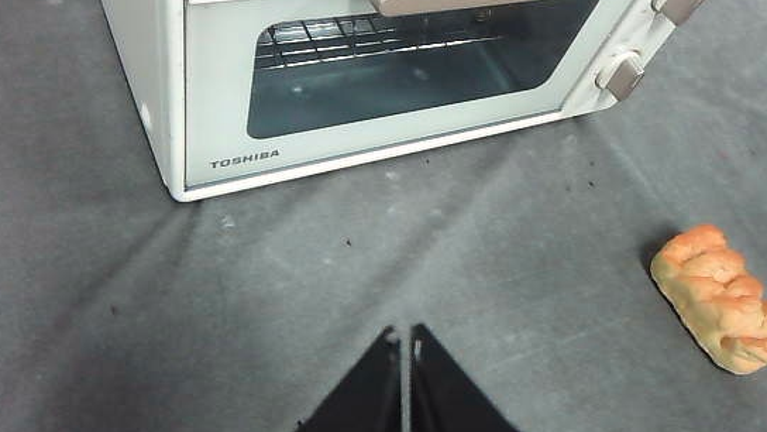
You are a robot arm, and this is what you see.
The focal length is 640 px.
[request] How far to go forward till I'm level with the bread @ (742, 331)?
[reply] 24.3 centimeters
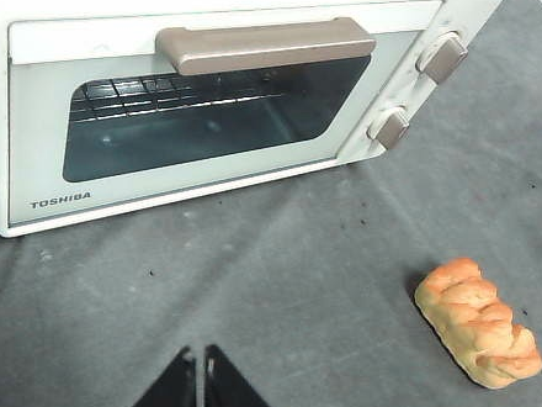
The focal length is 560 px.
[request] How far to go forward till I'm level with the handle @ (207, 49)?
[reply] 18.4 centimeters
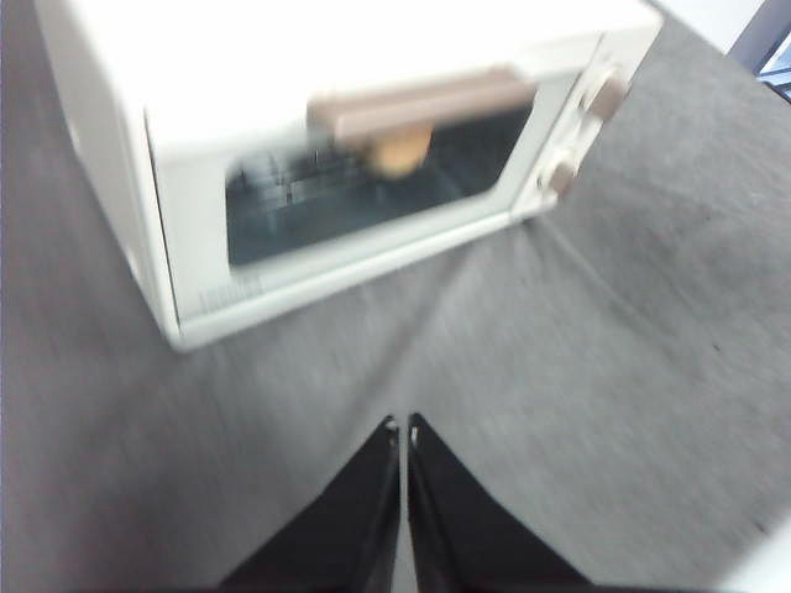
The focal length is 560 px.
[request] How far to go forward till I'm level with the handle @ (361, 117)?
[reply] 17.1 centimeters
